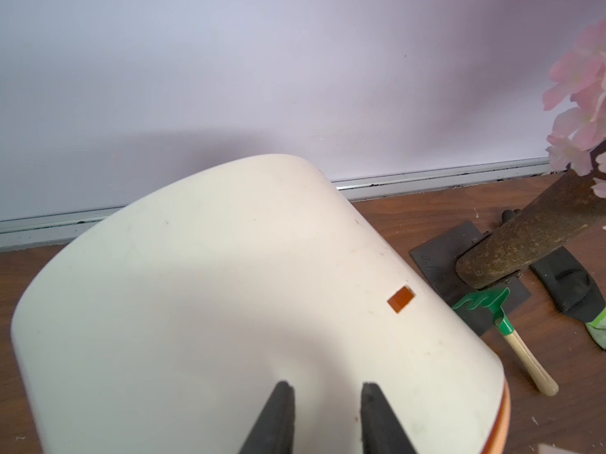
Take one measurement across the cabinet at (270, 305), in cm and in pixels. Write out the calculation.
Actual span ≈ 21.7 cm
Endpoints: (17, 305), (447, 305)
Span in pixels = 447 − 17 = 430 px
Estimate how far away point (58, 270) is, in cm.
13.0
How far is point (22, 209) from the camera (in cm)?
33.8
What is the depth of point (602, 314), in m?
0.433
